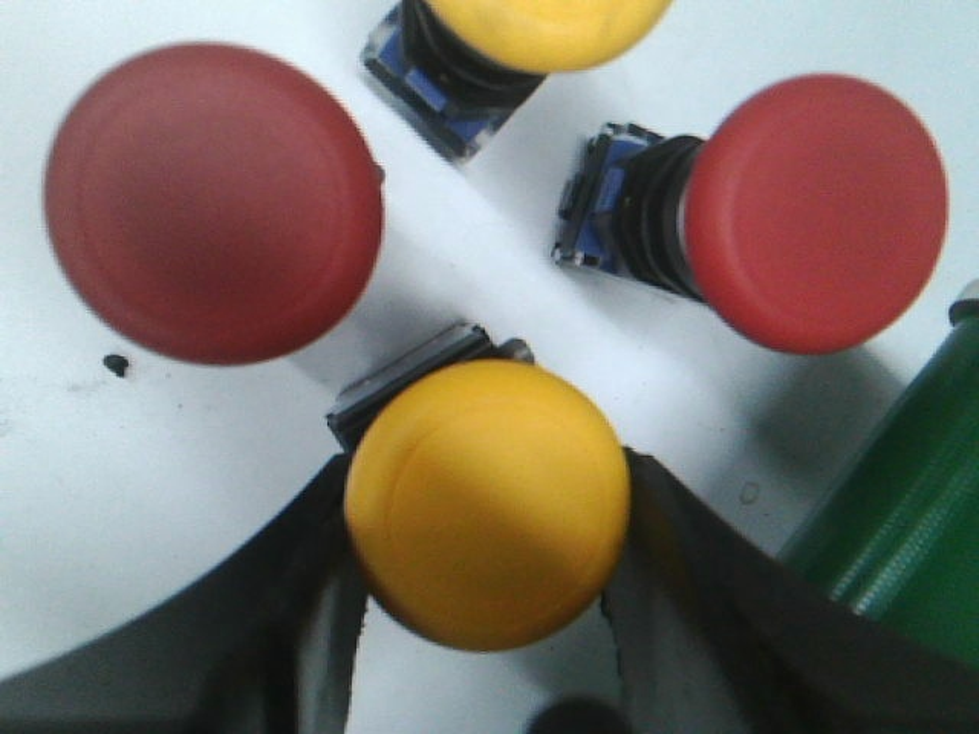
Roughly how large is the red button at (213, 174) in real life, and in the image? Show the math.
Actual size ~ 3.8 cm
Edges: (213, 43), (213, 364)
Apparent size = 364 - 43 = 321 px
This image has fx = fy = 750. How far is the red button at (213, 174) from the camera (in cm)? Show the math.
Depth = focal length * actual size / apparent size = 750 * 3.8 / 321 = 8.9 cm
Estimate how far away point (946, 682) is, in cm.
6.3
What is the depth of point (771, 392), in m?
0.188
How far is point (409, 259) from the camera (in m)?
0.169
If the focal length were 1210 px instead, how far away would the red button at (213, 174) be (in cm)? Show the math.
Depth = focal length * actual size / apparent size = 1210 * 3.8 / 321 = 14.3 cm
